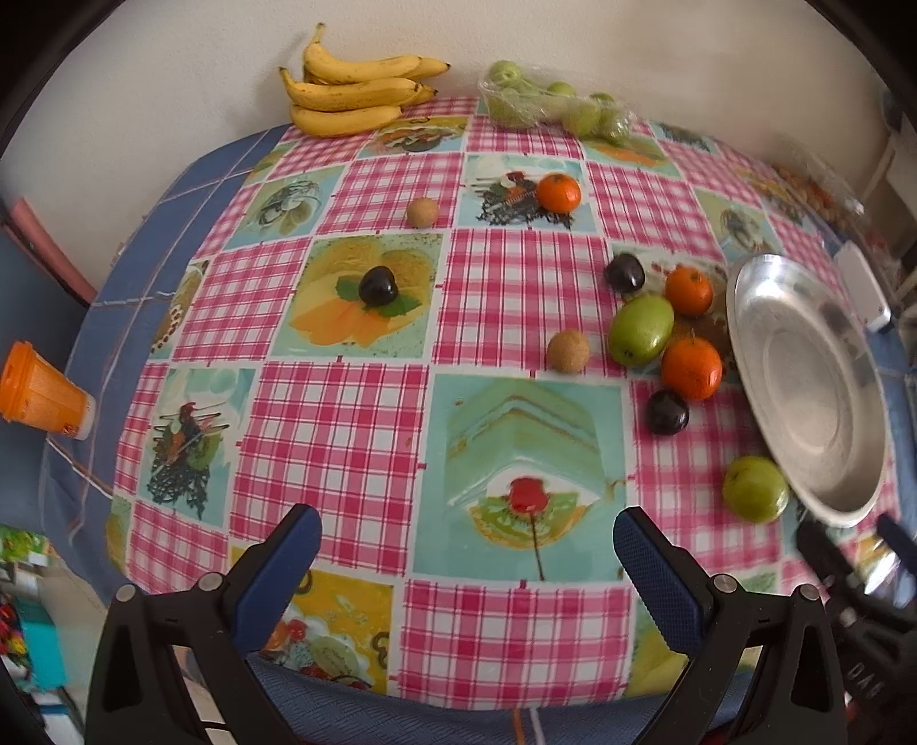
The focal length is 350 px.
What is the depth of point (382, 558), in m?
0.17
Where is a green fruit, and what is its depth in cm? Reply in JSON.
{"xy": [641, 327], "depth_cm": 17.9}
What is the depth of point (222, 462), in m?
0.20
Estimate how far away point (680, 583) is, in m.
0.06
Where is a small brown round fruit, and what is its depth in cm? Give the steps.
Position in the image: (568, 348)
Edge pixels: (564, 372), (572, 329)
Apparent size = √((572 − 564)² + (372 − 329)²) = 44 px
True size ≈ 2.5 cm
Depth = focal length × true size / apparent size = 350 × 2.5 / 44 = 19.9 cm
